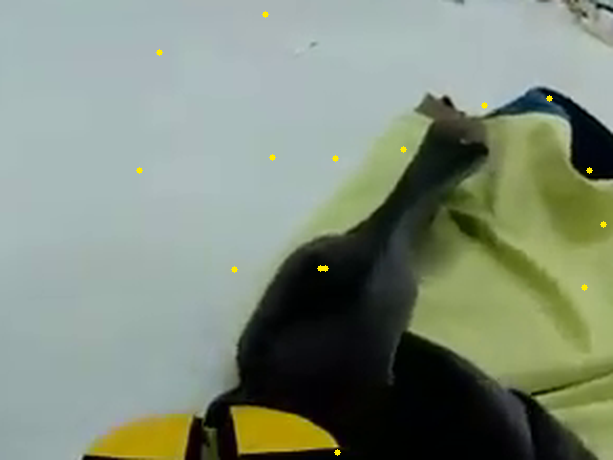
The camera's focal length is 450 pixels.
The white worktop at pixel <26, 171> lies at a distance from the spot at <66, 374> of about 14 centimeters.
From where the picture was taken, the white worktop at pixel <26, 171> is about 22 centimeters away.
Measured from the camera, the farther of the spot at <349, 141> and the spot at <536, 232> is the spot at <349, 141>.
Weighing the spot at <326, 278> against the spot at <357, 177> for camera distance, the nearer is the spot at <326, 278>.
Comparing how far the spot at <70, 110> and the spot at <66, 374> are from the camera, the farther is the spot at <70, 110>.
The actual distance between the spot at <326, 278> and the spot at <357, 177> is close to 11 centimeters.
